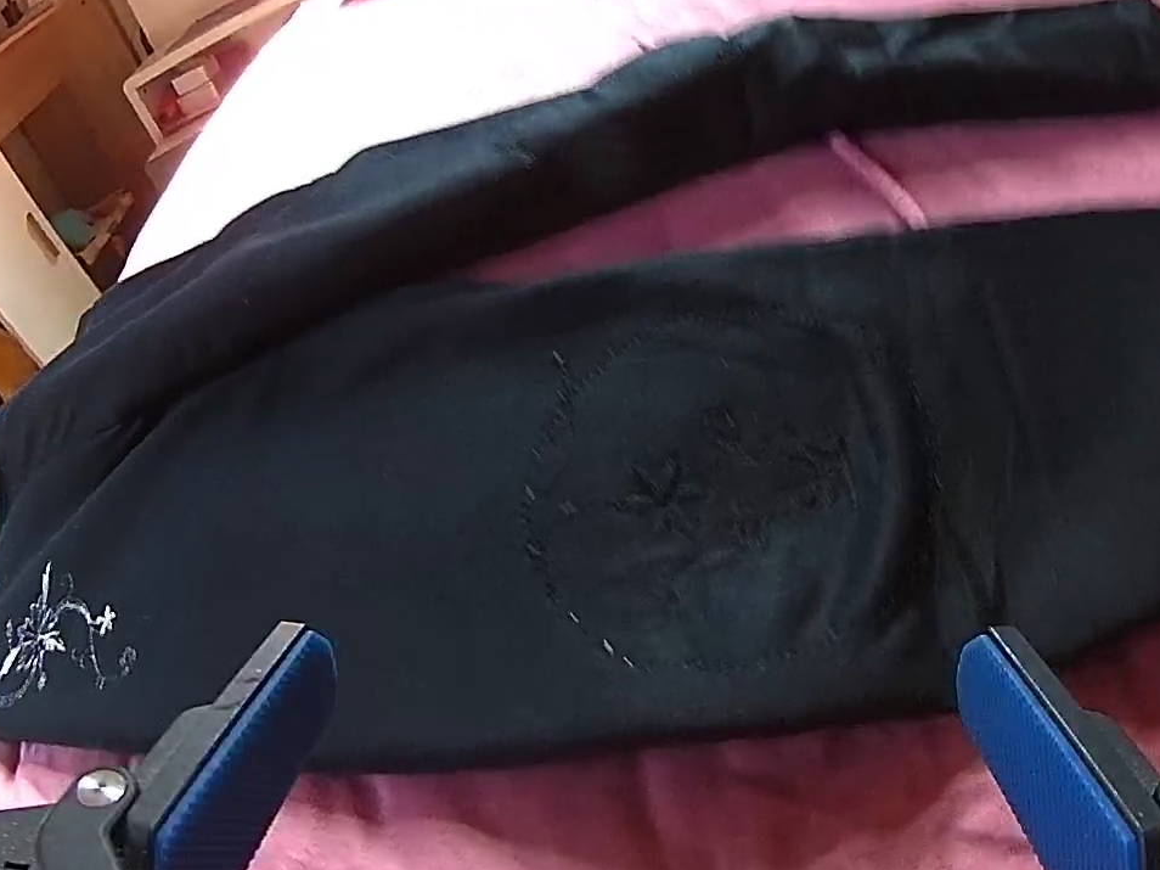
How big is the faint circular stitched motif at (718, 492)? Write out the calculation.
Physical span: about 14.0 cm
Endpoints: (524, 497), (915, 488)
Span in pixels = sqrt((915 - 524)^2 + (497 - 488)^2) = 391 px
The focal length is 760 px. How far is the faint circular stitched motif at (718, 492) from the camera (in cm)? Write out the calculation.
Distance from the camera = focal length * physical span / span in pixels = 760 * 14.0 / 391 = 27.2 cm
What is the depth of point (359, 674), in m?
0.25
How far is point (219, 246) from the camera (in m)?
0.45
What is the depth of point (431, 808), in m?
0.22
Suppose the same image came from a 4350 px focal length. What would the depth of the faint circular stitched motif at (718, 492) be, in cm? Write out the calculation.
Distance from the camera = focal length * physical span / span in pixels = 4350 * 14.0 / 391 = 155.8 cm
